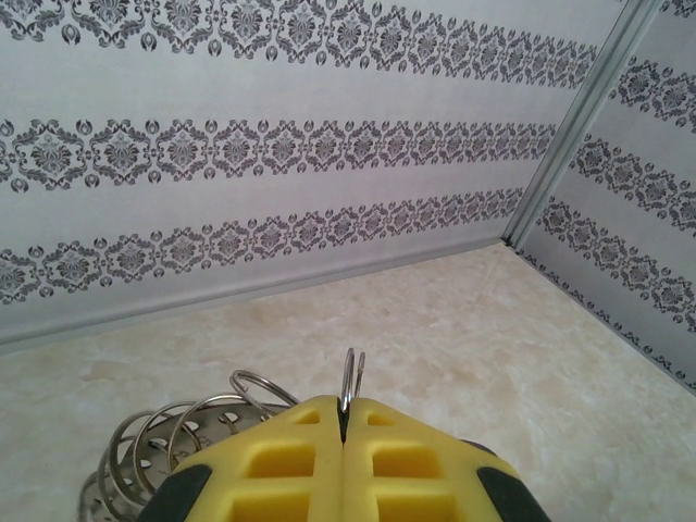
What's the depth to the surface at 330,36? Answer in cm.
approx. 46.2cm

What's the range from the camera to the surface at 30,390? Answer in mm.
approx. 424mm

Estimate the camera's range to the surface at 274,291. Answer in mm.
approx. 621mm

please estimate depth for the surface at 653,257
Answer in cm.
approx. 73.0cm

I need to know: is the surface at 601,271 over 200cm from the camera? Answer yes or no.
no

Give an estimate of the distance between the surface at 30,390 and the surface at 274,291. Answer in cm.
approx. 30.4cm

